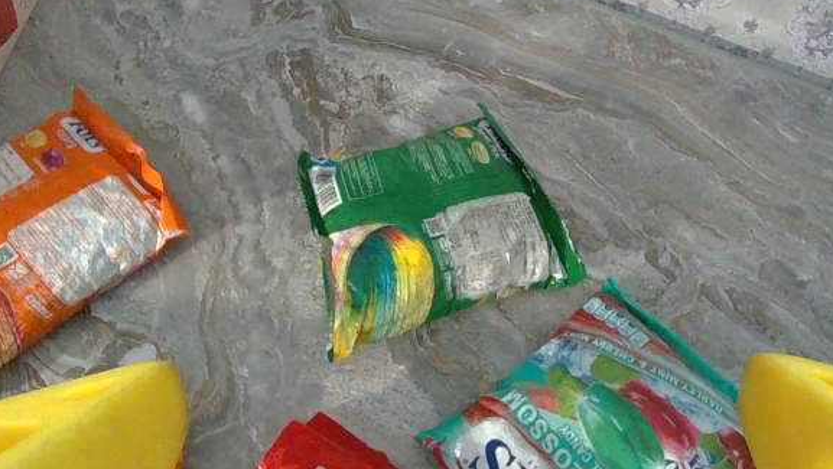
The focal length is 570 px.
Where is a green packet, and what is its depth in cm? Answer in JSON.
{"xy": [435, 237], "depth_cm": 31.8}
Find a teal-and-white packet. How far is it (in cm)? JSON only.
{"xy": [601, 432], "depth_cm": 27.5}
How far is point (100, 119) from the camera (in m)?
0.36
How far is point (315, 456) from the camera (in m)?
0.26
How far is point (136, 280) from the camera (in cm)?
33.4
